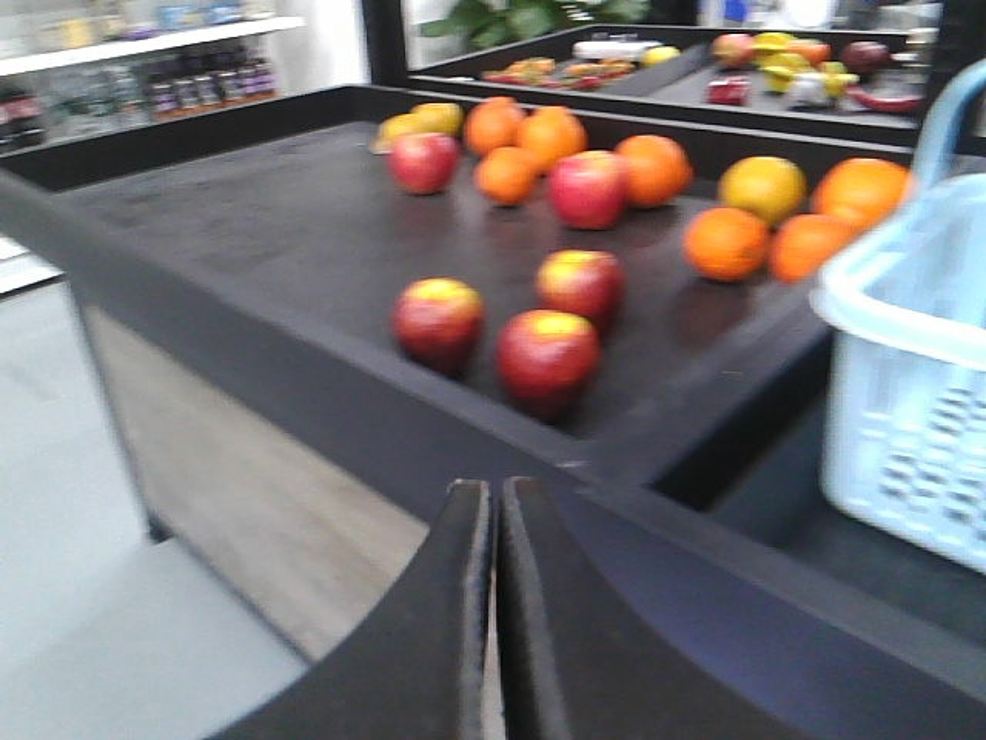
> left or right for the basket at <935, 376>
Right, I think.
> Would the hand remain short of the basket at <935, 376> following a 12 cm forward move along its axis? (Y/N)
Y.
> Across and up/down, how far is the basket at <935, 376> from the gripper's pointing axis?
The gripper should go 22.6 cm to the right and 8.1 cm down.
